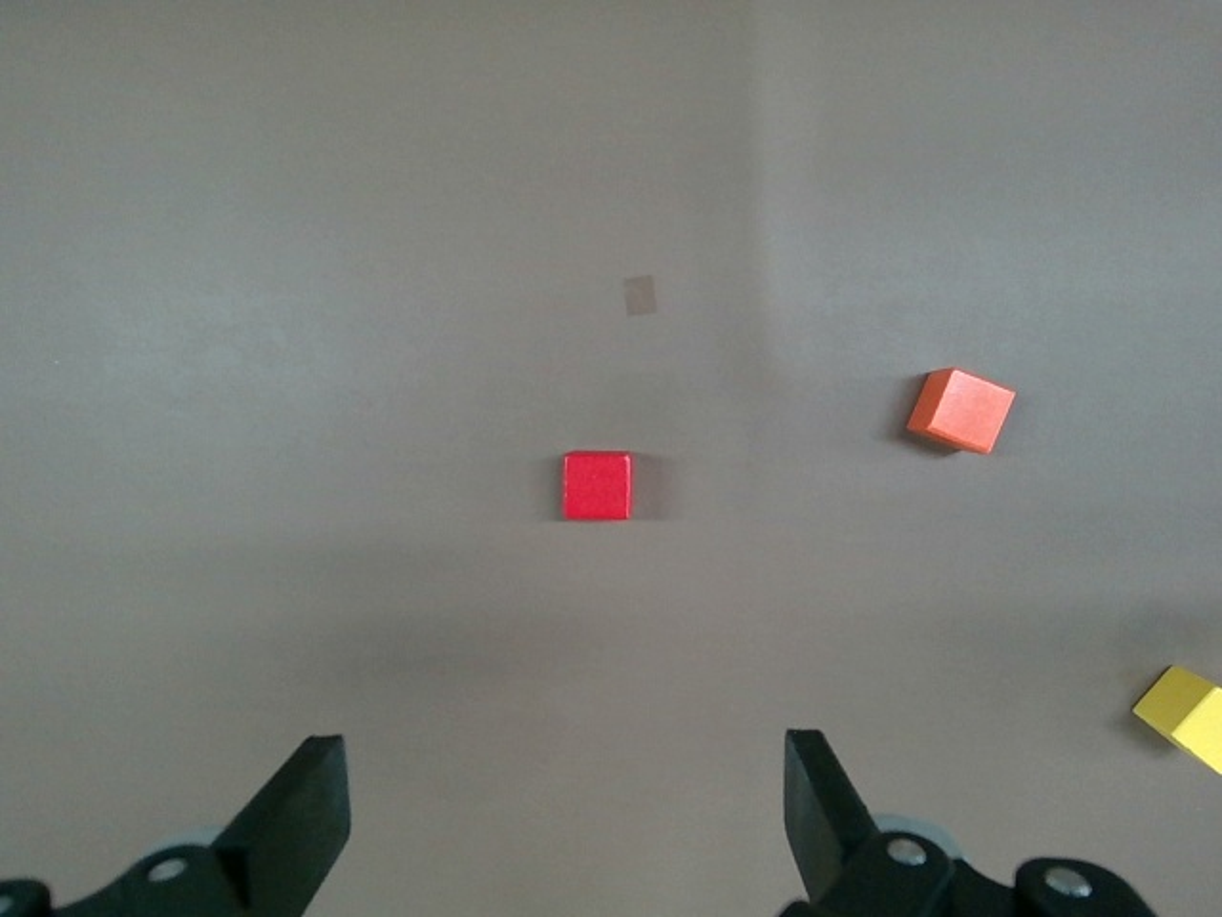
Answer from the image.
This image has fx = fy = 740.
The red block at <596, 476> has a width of 5 centimeters.
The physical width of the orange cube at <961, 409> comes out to 6 centimeters.
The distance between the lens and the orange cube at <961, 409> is 53 centimeters.
